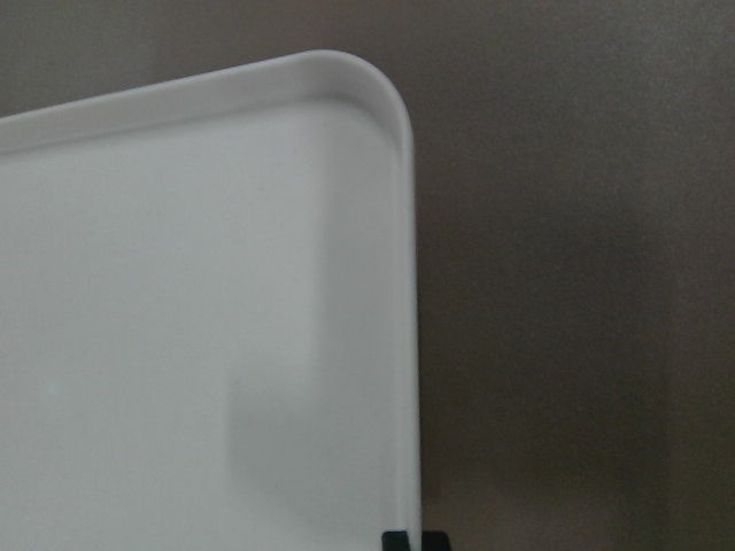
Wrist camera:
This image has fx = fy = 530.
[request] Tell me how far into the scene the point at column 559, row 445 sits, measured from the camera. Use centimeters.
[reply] 18.0 cm
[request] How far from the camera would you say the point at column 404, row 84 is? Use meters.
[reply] 0.221 m
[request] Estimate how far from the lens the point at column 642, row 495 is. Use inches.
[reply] 6.6 in
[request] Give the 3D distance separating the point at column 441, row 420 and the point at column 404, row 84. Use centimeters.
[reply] 13.6 cm
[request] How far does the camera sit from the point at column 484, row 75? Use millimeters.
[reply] 208 mm
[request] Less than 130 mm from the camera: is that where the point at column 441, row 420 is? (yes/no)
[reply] no
